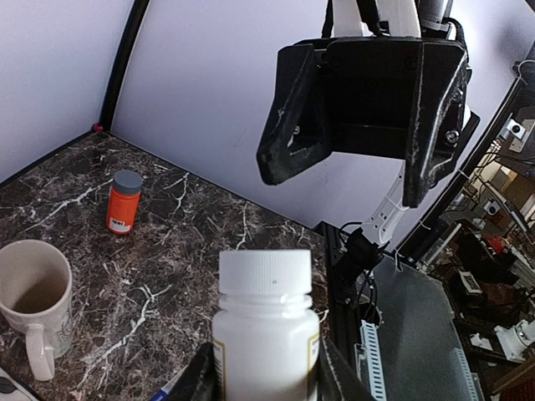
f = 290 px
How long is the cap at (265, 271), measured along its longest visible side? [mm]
27

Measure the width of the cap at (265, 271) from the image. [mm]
12

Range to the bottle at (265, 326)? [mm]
72

